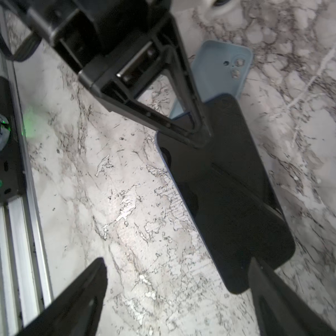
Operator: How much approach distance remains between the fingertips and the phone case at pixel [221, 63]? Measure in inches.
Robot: roughly 9.1 in
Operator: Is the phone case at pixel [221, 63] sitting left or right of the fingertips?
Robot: right
